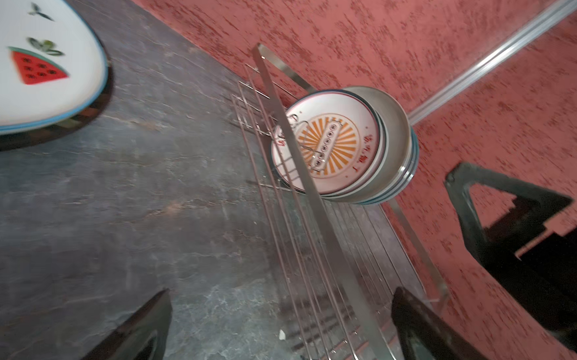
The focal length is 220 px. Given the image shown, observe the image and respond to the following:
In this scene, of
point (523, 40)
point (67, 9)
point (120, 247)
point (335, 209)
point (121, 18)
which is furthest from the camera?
point (523, 40)

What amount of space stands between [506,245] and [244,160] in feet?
0.99

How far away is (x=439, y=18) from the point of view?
1.834ft

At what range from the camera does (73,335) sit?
133 millimetres

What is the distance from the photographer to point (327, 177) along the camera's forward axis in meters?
0.35

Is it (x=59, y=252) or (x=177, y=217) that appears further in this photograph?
(x=177, y=217)

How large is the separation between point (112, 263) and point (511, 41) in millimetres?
1062

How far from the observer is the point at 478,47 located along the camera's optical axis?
2.233 ft

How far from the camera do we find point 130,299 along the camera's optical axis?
0.528 ft

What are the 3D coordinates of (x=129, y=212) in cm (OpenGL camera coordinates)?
(-13.8, -2.6, -18.9)

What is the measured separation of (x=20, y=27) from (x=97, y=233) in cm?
18.3

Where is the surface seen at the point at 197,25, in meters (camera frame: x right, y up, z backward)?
(-0.182, 0.287, -0.430)

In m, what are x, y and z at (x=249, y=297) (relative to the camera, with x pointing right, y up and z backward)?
(-0.041, -0.114, -0.234)

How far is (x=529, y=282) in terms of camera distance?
0.488 feet

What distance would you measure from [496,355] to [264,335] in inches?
28.56

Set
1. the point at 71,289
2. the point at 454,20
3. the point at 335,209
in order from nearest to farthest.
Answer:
the point at 71,289
the point at 335,209
the point at 454,20

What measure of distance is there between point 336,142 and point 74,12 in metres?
0.34

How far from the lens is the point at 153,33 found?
34.7 cm

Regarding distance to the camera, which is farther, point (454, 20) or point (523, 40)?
point (523, 40)

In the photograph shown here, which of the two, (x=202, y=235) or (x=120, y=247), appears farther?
(x=202, y=235)

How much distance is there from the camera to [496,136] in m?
0.69

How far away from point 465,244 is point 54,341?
275 millimetres

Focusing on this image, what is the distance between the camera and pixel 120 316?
0.15 meters
